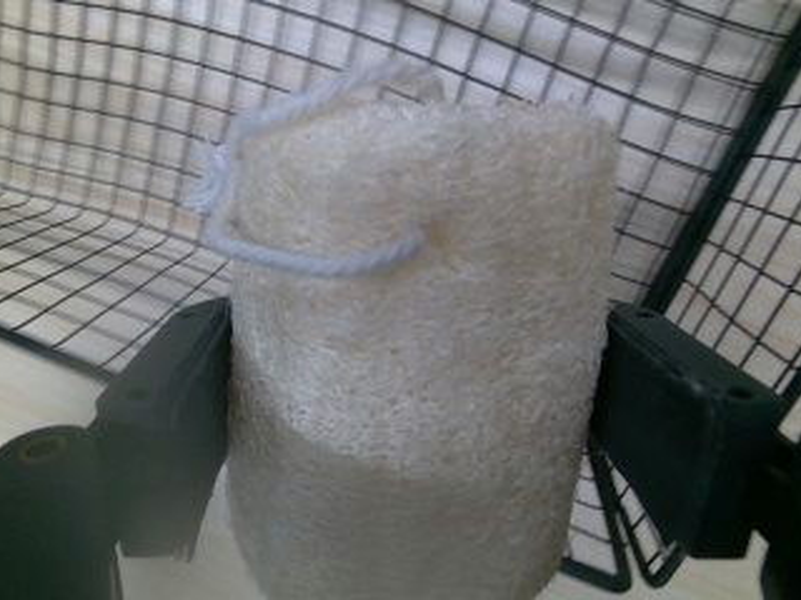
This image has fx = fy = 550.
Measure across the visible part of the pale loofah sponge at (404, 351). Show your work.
True size ≈ 5.5 cm
Edges: (234, 351), (599, 351)
Apparent size = 599 - 234 = 365 px
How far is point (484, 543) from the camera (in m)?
0.080
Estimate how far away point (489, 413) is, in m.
0.075
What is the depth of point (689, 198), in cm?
16.9
